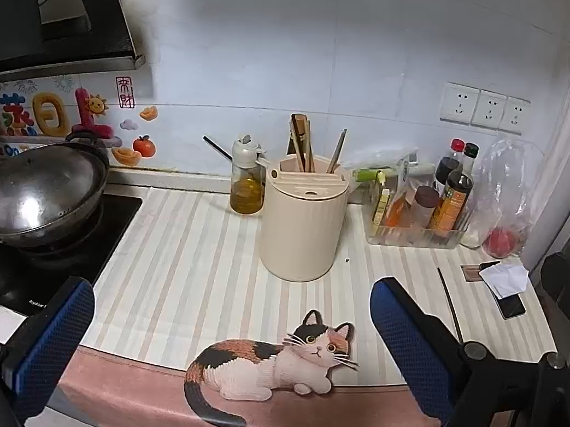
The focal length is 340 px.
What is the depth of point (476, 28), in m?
0.51
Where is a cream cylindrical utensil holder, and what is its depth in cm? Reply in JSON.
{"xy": [305, 206], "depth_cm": 51.0}
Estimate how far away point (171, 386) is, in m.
0.44
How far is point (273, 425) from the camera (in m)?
0.39
